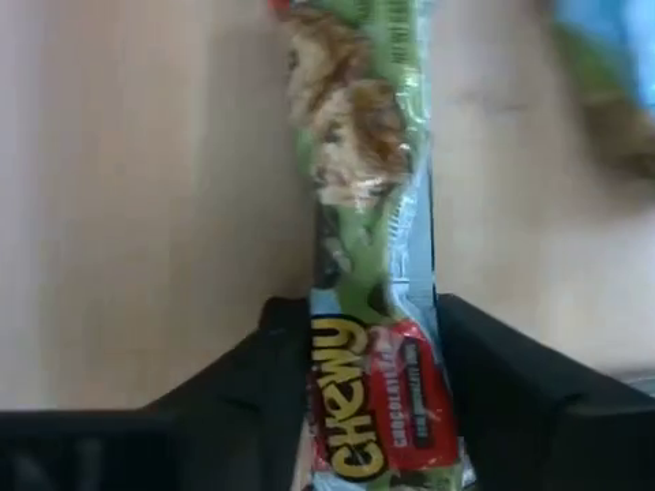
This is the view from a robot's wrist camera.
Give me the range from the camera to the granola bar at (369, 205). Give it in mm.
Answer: 81 mm
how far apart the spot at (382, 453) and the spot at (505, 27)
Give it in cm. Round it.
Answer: 10 cm
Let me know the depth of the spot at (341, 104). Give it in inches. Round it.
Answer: 3 in
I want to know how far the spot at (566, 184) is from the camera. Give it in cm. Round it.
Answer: 11 cm
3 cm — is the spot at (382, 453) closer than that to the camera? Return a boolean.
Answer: False
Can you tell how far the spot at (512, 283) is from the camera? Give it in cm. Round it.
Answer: 10 cm
